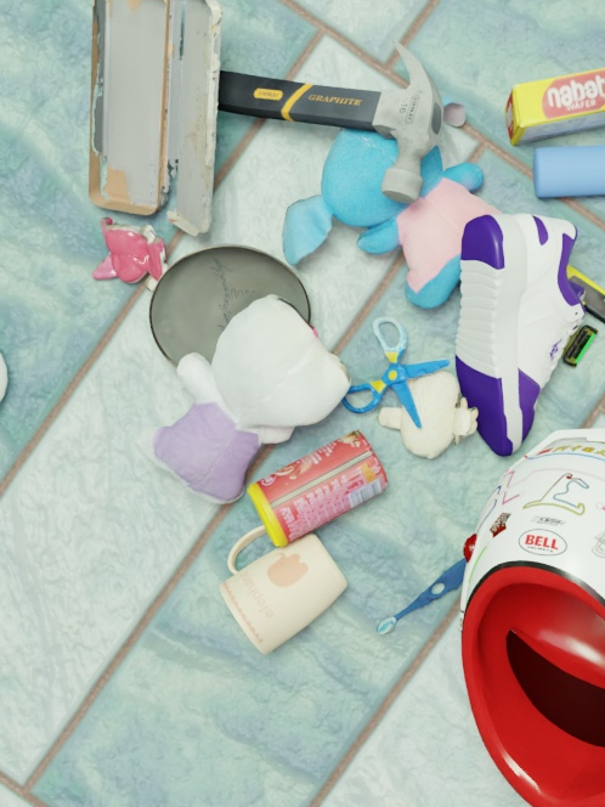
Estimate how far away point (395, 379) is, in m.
1.079
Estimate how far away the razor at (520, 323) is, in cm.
109.7
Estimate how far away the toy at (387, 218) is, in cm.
106.0
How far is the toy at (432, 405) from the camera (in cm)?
108.4
